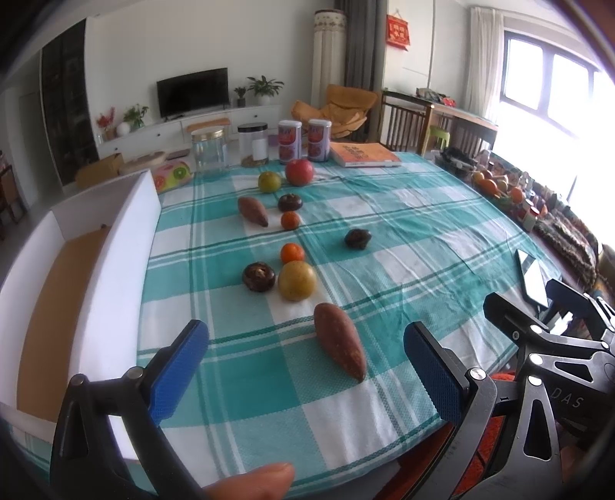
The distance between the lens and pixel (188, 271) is 13in.
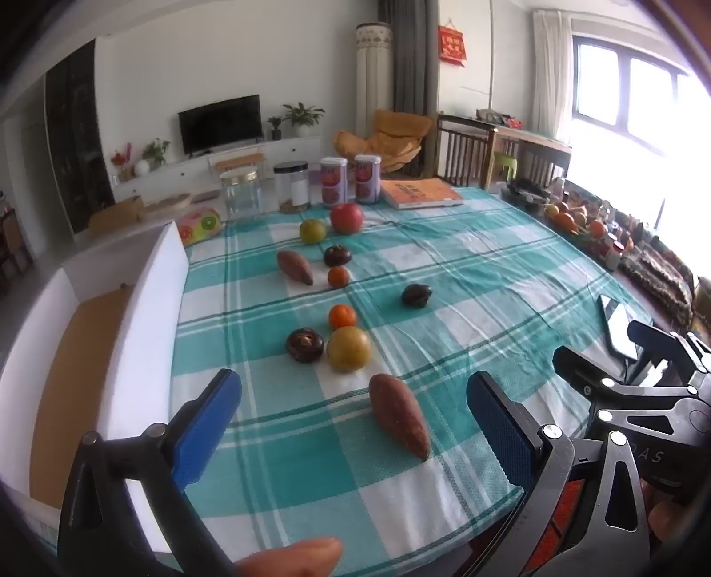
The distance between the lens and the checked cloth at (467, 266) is 18in.
